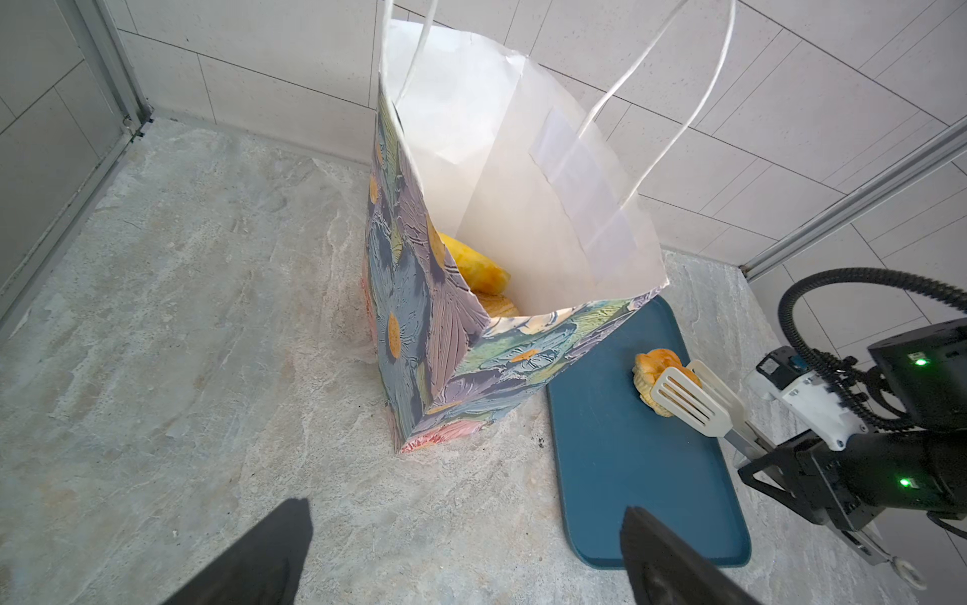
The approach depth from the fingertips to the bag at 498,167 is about 29.7 centimeters.
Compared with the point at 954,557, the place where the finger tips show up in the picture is higher.
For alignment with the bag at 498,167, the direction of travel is right.
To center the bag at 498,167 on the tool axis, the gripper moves 3.4 centimeters right and 6.4 centimeters up.
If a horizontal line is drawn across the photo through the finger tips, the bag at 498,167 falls above it.
